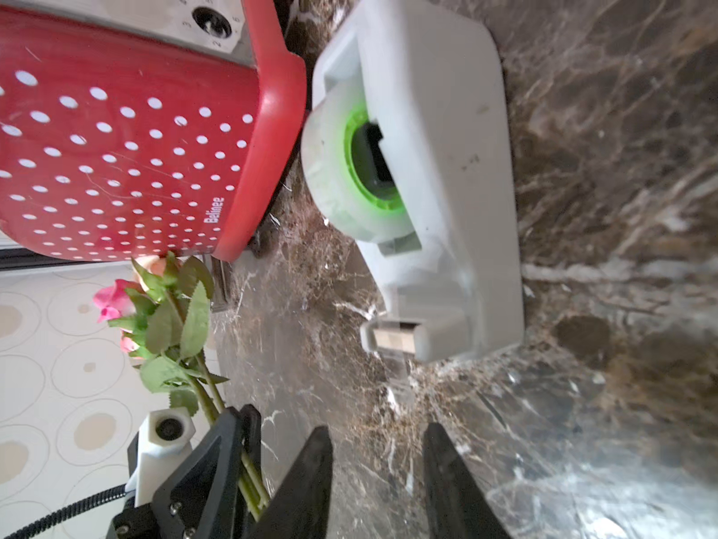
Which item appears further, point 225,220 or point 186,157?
point 225,220

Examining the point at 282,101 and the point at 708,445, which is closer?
the point at 708,445

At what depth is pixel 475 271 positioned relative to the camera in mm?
93

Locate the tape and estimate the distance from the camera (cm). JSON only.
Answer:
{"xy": [451, 186], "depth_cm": 8.8}

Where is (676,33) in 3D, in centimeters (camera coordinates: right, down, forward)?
(7.9, -5.4, 6.9)

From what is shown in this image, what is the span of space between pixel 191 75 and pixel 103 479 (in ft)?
2.34

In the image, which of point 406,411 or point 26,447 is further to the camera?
point 26,447

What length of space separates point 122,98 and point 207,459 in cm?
20.5

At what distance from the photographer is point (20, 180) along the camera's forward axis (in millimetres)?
192

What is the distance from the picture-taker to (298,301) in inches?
11.07

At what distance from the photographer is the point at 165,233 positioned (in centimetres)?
28.7

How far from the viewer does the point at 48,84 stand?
150 millimetres

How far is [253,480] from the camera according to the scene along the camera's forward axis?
195 millimetres

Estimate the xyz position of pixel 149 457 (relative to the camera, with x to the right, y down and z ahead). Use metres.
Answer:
(-0.162, 0.136, 0.246)

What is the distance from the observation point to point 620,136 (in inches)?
3.16

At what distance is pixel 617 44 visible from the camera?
0.08 meters

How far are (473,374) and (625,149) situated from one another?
0.09 m

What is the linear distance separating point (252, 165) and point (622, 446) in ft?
0.81
